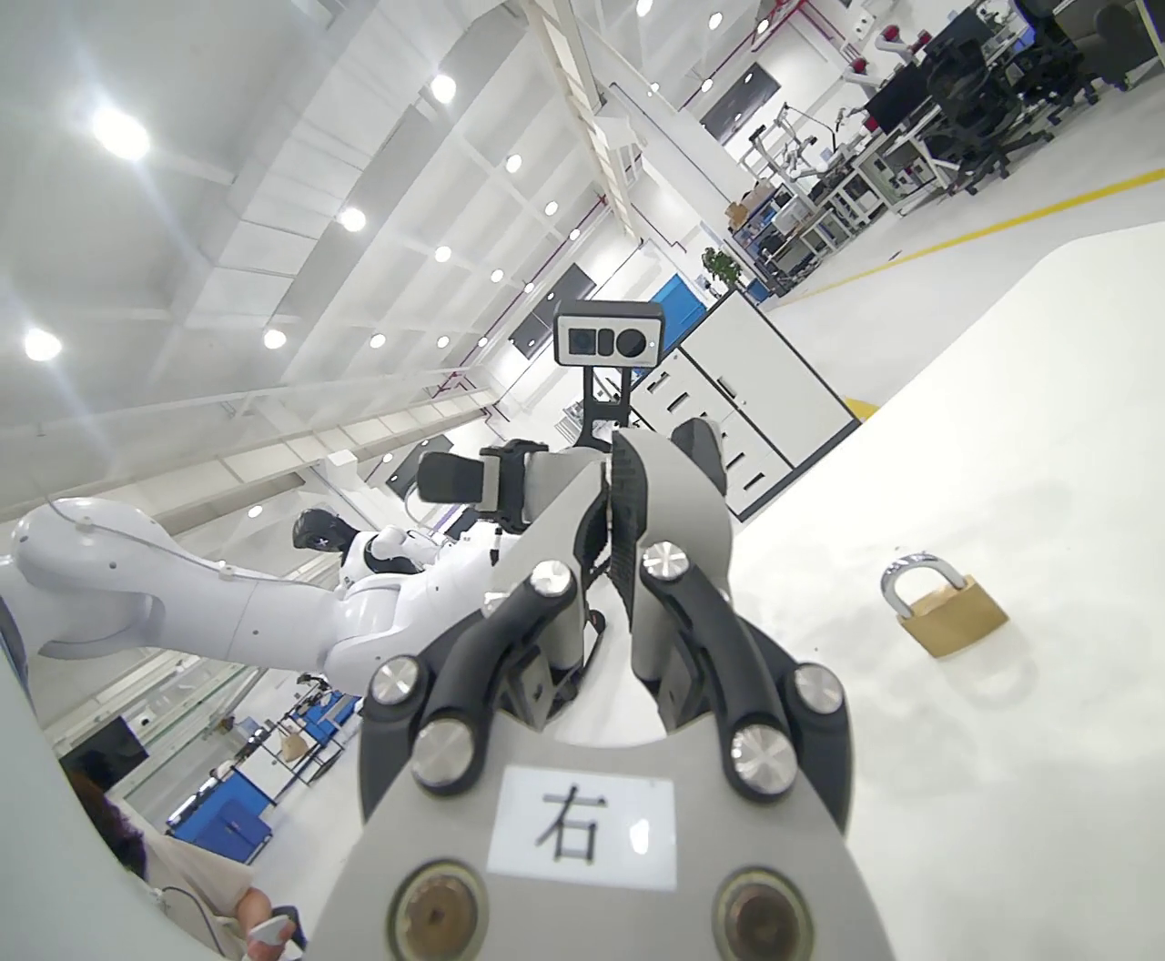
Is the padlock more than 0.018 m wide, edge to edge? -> Yep.
